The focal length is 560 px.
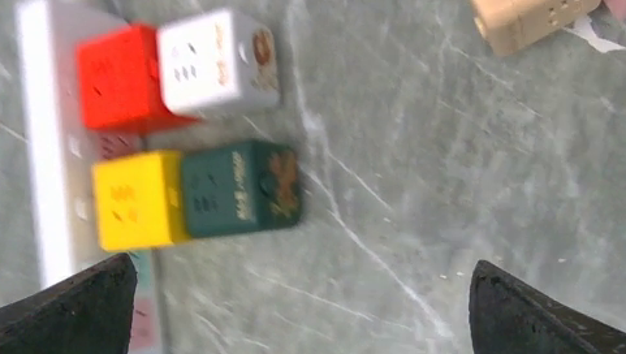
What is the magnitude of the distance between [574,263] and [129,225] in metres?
0.274

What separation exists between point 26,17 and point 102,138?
9.1 centimetres

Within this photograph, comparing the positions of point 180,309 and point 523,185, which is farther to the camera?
point 180,309

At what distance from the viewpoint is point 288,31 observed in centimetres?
39.7

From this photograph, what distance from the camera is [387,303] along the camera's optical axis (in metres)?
0.362

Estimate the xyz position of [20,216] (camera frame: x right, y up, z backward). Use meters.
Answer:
(-0.250, -0.034, -0.483)

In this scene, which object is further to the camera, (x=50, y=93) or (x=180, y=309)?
(x=180, y=309)

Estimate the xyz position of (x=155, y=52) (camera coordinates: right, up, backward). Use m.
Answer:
(-0.101, 0.080, -0.368)

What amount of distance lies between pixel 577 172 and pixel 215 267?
9.88 inches

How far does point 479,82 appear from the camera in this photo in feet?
1.140

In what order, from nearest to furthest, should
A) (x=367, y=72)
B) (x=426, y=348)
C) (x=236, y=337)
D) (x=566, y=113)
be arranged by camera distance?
(x=566, y=113) < (x=426, y=348) < (x=367, y=72) < (x=236, y=337)

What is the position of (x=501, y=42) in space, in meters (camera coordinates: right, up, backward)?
(0.098, 0.070, -0.293)

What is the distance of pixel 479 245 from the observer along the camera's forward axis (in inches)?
13.48

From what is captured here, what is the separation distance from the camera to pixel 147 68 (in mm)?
362

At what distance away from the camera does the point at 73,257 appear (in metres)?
0.362

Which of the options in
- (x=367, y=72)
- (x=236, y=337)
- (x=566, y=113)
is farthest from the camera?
(x=236, y=337)

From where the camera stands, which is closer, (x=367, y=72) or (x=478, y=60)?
(x=478, y=60)

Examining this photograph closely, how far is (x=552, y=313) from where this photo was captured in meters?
0.103

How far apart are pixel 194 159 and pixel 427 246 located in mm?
157

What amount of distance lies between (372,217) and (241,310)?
0.118m

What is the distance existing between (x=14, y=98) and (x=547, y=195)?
1.423ft

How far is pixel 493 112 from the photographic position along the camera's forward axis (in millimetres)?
343

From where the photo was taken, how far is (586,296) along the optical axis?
1.046 ft
